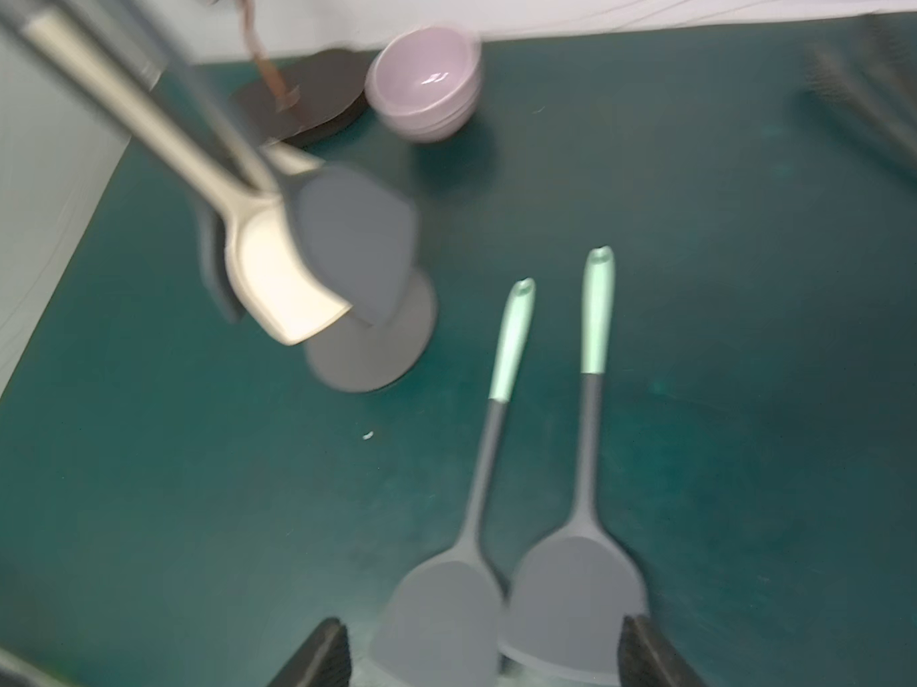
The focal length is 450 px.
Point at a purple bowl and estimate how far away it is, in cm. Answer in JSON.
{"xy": [424, 76], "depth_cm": 50.3}
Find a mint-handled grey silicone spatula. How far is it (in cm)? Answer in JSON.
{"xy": [576, 585], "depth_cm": 31.5}
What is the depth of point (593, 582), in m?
0.313
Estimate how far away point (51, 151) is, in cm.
59.0
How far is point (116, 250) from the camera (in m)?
0.591
